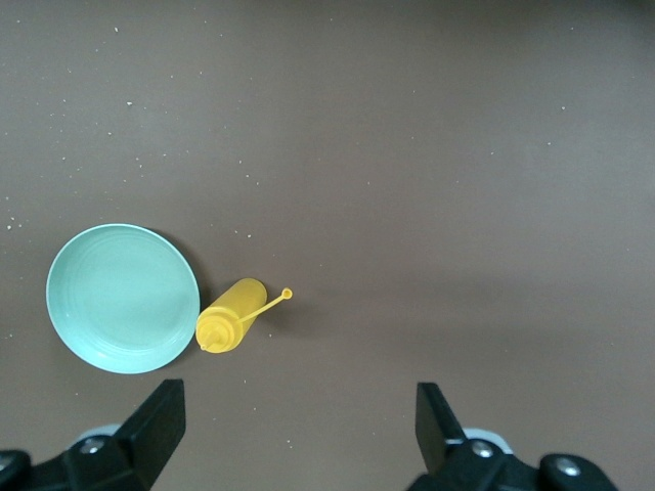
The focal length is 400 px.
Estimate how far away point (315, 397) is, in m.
0.55
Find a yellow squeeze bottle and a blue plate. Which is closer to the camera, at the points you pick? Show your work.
Yellow squeeze bottle: pixel (223, 322), depth ≈ 38.2 cm
Blue plate: pixel (121, 288), depth ≈ 52.4 cm
Comparison: 38.2 < 52.4
Closer to the camera: yellow squeeze bottle
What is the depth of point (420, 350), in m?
0.53
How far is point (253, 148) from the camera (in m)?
0.50
